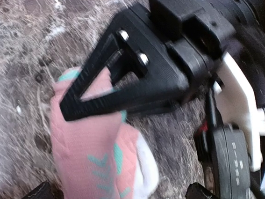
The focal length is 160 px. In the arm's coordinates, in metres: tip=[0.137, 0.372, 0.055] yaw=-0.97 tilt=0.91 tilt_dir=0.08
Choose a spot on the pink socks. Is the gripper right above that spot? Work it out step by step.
Pink socks: at (93, 168)
Where the gripper would land: (93, 185)
Error right in the image ≈ -0.018 m
Error up in the image ≈ 0.017 m
Image right, in the arm's axes = (cos(yaw), sin(yaw)) = (cos(-0.97), sin(-0.97)) = (0.565, -0.825)
Image up, in the arm's axes = (-sin(yaw), cos(yaw)) = (0.825, 0.565)
Move = error right × image right + error up × image up = -0.018 × (0.565, -0.825) + 0.017 × (0.825, 0.565) = (0.004, 0.024) m
Goal = tip + move = (0.137, 0.372) + (0.004, 0.024) = (0.141, 0.396) m
Length of the move = √(0.004² + 0.024²) = 0.024 m
Lined up (within 0.02 m)? 0.024 ≥ 0.02, so no
